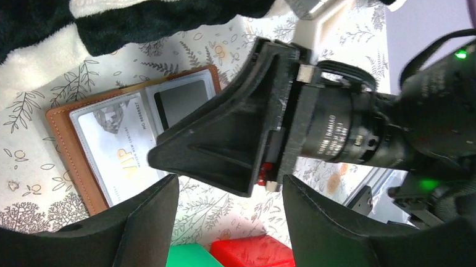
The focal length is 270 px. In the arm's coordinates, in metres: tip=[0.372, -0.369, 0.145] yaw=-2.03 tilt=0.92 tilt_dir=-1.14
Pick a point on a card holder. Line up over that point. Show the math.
Card holder: at (58, 117)
Spot straight below the gripper: (184, 157)
Error right in the picture ≈ -0.067 m
Error up in the picture ≈ 0.028 m
Picture right, in the arm's axes = (cos(yaw), sin(yaw)) = (cos(-2.03), sin(-2.03)) = (-0.443, -0.896)
Picture up, in the arm's axes = (-sin(yaw), cos(yaw)) = (0.896, -0.443)
Move = error right × picture right + error up × picture up = -0.067 × (-0.443, -0.896) + 0.028 × (0.896, -0.443) = (0.055, 0.048) m
Target = tip + move = (0.372, -0.369) + (0.055, 0.048) = (0.427, -0.321) m
Length of the move = √(0.055² + 0.048²) = 0.073 m
Already lined up (within 0.02 m)? 0.073 ≥ 0.02, so no
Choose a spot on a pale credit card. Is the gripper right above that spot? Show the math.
Pale credit card: at (115, 127)
Spot straight below the gripper: (184, 157)
Error right in the picture ≈ -0.026 m
Error up in the picture ≈ 0.016 m
Picture right, in the arm's axes = (cos(yaw), sin(yaw)) = (cos(-2.03), sin(-2.03)) = (-0.443, -0.896)
Picture up, in the arm's axes = (-sin(yaw), cos(yaw)) = (0.896, -0.443)
Move = error right × picture right + error up × picture up = -0.026 × (-0.443, -0.896) + 0.016 × (0.896, -0.443) = (0.026, 0.016) m
Target = tip + move = (0.372, -0.369) + (0.026, 0.016) = (0.398, -0.353) m
Length of the move = √(0.026² + 0.016²) = 0.031 m
Lined up (within 0.02 m)? 0.031 ≥ 0.02, so no
